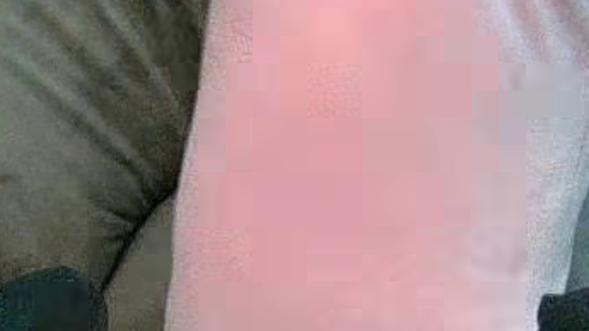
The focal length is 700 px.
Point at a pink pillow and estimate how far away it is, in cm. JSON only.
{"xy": [390, 186], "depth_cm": 34.2}
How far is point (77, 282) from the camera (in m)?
0.095
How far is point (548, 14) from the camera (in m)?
0.301
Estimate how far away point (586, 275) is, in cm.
47.9
